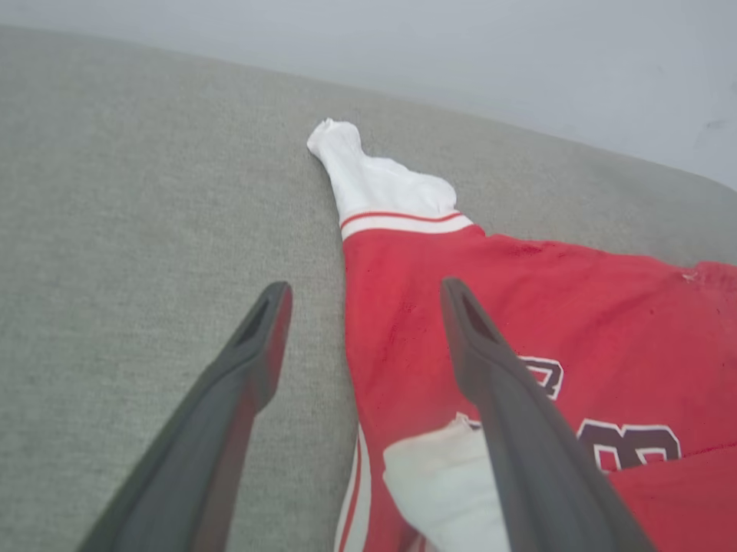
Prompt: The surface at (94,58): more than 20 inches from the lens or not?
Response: No

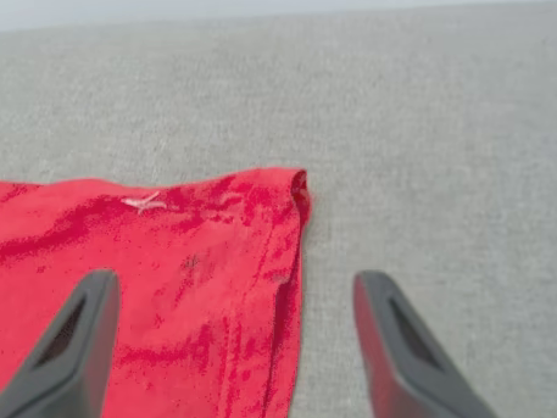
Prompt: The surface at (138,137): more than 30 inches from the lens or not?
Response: No

